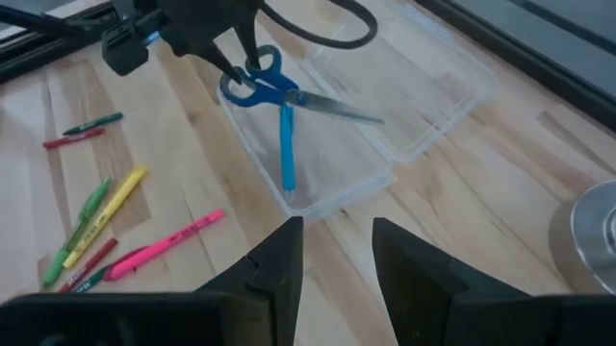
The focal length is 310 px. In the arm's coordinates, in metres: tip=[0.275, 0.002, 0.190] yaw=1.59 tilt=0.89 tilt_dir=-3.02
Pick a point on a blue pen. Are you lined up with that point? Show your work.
Blue pen: at (287, 144)
Where the gripper would land if lowered straight down: (348, 308)
Error right in the picture ≈ -0.064 m
Error up in the picture ≈ 0.181 m
Picture right, in the arm's axes = (cos(yaw), sin(yaw)) = (cos(1.59), sin(1.59)) = (-0.019, 1.000)
Picture up, in the arm's axes = (-sin(yaw), cos(yaw)) = (-1.000, -0.019)
Move = error right * picture right + error up * picture up = -0.064 * (-0.019, 1.000) + 0.181 * (-1.000, -0.019) = (-0.180, -0.067) m
Target = tip + move = (0.275, 0.002) + (-0.180, -0.067) = (0.095, -0.065) m
Distance to move = sqrt((-0.180)^2 + (-0.067)^2) = 0.192 m
Lined up (within 0.02 m)? 0.192 >= 0.02, so no
